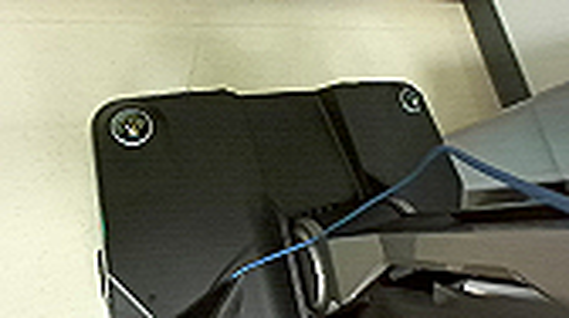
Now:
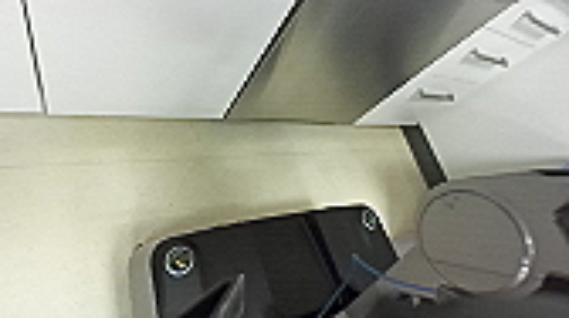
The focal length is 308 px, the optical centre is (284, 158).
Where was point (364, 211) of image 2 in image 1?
[403, 89]
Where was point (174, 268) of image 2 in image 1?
[124, 135]
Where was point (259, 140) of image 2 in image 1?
[270, 6]
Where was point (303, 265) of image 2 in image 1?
[311, 149]
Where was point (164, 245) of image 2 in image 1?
[111, 107]
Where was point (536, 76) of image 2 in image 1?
out of view
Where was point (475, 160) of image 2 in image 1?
[566, 37]
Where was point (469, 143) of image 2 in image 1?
[560, 13]
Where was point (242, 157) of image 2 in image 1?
[247, 27]
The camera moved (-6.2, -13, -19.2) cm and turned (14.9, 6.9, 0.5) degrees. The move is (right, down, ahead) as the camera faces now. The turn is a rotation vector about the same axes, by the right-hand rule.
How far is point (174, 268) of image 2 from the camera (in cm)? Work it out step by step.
In image 1: (124, 135)
Lens distortion: small
With the camera's turn undone = (124, 135) rotated by (-14.9, -6.9, -0.5) degrees = (70, 219)
Shift in x = 70 - 174 = -104 px
Pixels from centre = 70 - 284 = -214 px
Depth = (focal length * move right - pixels from centre * move ahead) / shift = (308 * (-6.2) - (-214) * (-19.2)) / (-104) = (-1909.6 - 4108.8) / (-104) = -6018.4 / (-104) = 57.9 cm
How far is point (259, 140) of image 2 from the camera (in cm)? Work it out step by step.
In image 1: (270, 6)
Lens distortion: small
With the camera's turn undone = (270, 6) rotated by (-14.9, -6.9, -0.5) degrees = (234, 95)
Shift in y = 95 - 140 = -45 px
Pixels from centre = 95 - 158 = -63 px
Depth = (focal length * move down - pixels from centre * move ahead) / shift = (308 * (-13) - (-63) * (-19.2)) / (-45) = (-4004 - 1209.6) / (-45) = -5213.6 / (-45) = 115.9 cm
